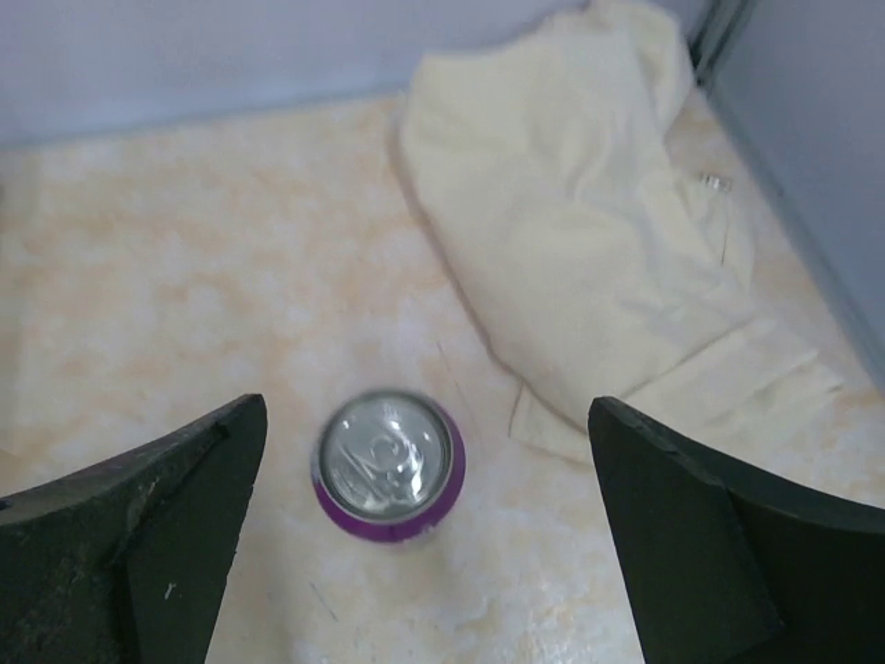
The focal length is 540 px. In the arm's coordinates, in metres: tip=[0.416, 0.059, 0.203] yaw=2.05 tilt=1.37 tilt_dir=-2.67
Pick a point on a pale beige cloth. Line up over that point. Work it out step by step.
Pale beige cloth: pixel (603, 270)
Going straight down, the gripper lands at: (431, 476)
Gap right in the picture: about 0.104 m
Gap up in the picture: about 0.142 m
Picture right, in the arm's axes = (cos(yaw), sin(yaw)) = (cos(2.05), sin(2.05)) = (-0.461, 0.887)
Picture up, in the arm's axes = (-sin(yaw), cos(yaw)) = (-0.887, -0.461)
Move = gap right * picture right + gap up * picture up = 0.104 * (-0.461, 0.887) + 0.142 * (-0.887, -0.461) = (-0.174, 0.027) m
Target = tip + move = (0.416, 0.059) + (-0.174, 0.027) = (0.242, 0.086) m
Length of the move = sqrt((-0.174)^2 + 0.027^2) = 0.176 m
Lined up to begin with (within 0.02 m)? 0.176 >= 0.02, so no
